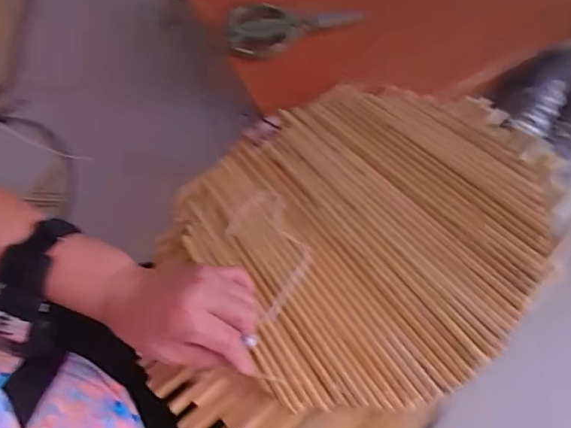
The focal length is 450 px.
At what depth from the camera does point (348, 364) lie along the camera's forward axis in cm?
37.7

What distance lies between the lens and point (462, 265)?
1.303 feet

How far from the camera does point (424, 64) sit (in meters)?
0.626

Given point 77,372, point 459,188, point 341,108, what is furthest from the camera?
point 341,108

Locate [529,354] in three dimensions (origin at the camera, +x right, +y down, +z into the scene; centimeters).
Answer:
(34.8, 20.0, 64.7)

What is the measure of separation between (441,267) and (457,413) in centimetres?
34.6

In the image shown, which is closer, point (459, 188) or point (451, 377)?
point (451, 377)

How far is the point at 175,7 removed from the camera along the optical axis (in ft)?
3.556

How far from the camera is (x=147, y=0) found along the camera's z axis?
1110 millimetres

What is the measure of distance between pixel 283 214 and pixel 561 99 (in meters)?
0.454

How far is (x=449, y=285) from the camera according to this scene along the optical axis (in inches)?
15.37

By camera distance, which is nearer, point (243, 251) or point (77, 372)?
point (77, 372)

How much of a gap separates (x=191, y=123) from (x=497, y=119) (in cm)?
61.3

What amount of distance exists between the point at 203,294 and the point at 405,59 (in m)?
0.443

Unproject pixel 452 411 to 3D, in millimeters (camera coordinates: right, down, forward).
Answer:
(234, 276, 643)

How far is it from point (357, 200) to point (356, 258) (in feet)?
0.218

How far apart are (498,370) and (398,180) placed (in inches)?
14.39

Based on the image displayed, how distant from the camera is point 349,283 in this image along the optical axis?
16.32 inches

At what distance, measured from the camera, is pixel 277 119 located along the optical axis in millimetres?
557

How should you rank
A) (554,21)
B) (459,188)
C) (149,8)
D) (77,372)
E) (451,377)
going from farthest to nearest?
(149,8) → (554,21) → (459,188) → (77,372) → (451,377)

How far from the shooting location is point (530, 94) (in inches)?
24.48

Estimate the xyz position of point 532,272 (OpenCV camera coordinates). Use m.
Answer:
(0.205, 0.049, 0.373)
